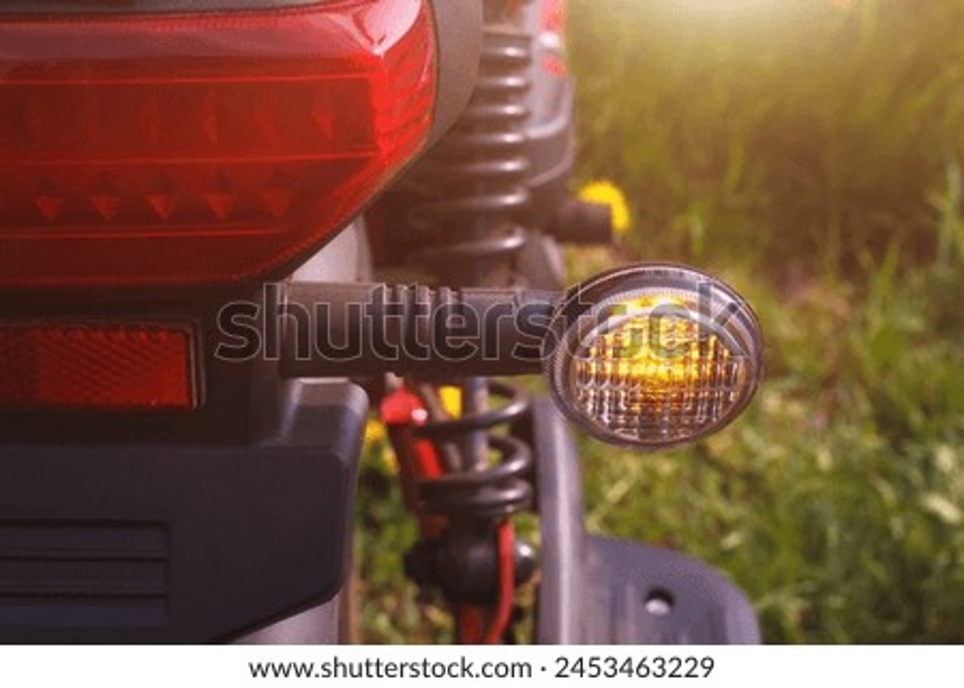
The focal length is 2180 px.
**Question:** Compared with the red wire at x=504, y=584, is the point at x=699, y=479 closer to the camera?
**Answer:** No

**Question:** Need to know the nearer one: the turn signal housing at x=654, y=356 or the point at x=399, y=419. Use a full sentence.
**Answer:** Between the turn signal housing at x=654, y=356 and the point at x=399, y=419, the lens is nearest to the turn signal housing at x=654, y=356.

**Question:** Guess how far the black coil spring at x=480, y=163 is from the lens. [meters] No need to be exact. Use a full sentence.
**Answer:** Along the camera's viewing axis, the black coil spring at x=480, y=163 is 0.96 m out.

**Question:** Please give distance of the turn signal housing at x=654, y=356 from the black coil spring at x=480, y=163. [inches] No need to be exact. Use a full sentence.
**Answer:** The distance of the turn signal housing at x=654, y=356 from the black coil spring at x=480, y=163 is about 9 in.

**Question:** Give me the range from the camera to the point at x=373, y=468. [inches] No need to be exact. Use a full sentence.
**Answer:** The camera sees the point at x=373, y=468 at a depth of 51 in.

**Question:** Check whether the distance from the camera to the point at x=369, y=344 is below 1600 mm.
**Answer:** Yes

